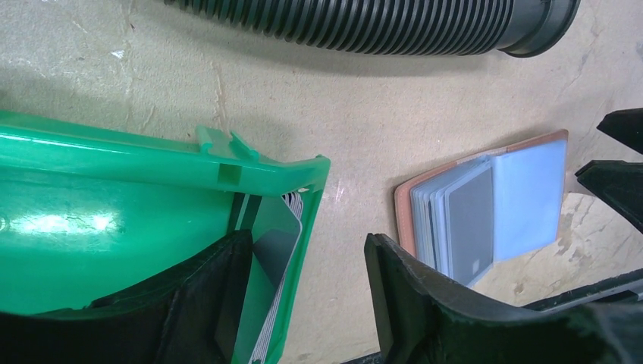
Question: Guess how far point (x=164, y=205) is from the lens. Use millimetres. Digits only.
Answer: 164

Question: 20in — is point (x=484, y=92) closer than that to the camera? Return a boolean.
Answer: True

